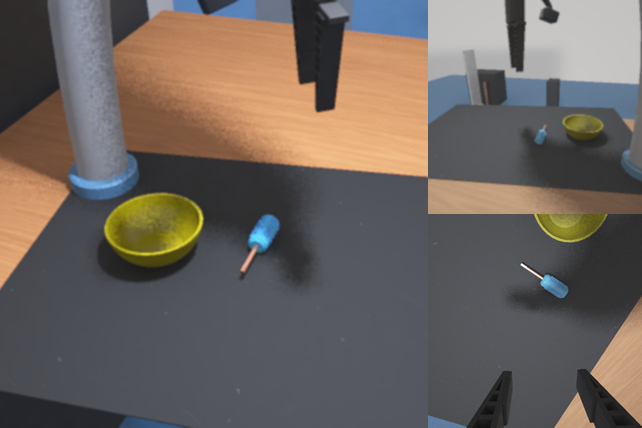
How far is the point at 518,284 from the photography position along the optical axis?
0.964 feet

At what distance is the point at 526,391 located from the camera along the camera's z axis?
37.0cm

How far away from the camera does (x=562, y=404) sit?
385 millimetres

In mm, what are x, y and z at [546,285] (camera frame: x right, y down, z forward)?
(19, -60, 275)

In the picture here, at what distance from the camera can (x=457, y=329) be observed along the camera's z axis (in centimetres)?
31.8

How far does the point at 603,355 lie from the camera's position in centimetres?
34.7

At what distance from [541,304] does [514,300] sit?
0.05 metres

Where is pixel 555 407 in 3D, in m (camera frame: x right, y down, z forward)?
(0.048, 0.205, 0.388)

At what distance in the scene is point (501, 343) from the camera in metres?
0.33

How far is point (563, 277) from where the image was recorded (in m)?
0.29

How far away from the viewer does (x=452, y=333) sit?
320mm

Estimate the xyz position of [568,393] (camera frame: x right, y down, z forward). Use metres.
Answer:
(0.076, 0.167, 0.376)

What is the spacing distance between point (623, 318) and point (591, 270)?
0.12 m

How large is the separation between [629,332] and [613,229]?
0.645 feet

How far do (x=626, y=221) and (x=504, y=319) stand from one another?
0.26 m

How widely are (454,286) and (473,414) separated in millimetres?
297

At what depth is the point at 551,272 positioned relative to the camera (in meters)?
0.29
